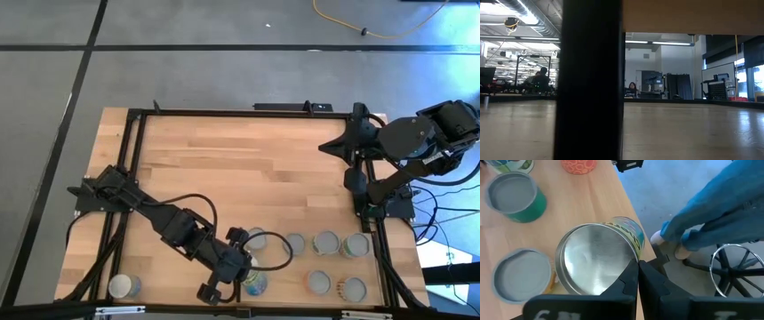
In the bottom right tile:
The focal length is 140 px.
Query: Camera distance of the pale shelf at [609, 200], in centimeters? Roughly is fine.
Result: It's 24cm away.
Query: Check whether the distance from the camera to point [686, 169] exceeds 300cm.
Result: No
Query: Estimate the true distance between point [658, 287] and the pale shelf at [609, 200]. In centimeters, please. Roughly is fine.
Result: ~20cm
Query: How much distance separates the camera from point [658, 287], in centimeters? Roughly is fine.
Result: 7cm from the camera.
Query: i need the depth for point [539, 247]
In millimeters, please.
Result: The depth is 209mm.
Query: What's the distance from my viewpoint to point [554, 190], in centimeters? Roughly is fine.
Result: The depth is 24cm.
